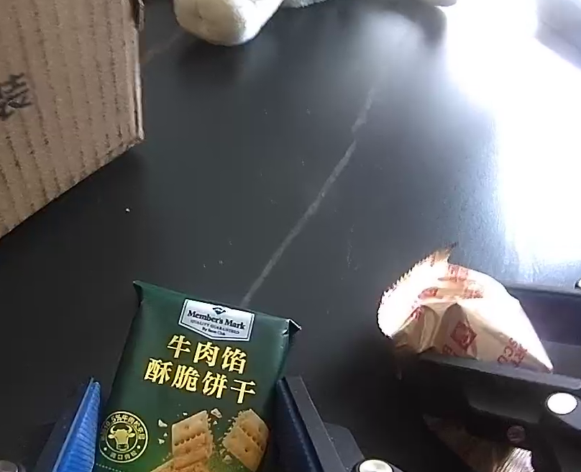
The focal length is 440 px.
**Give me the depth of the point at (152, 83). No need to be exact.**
Roughly 21 centimeters

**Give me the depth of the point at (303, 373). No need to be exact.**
Roughly 14 centimeters

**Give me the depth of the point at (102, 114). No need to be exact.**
Roughly 14 centimeters

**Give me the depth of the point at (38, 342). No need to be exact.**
Roughly 12 centimeters

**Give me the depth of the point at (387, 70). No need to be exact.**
Roughly 27 centimeters

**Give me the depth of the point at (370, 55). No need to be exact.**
Roughly 28 centimeters

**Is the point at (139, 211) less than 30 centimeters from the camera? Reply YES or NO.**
YES

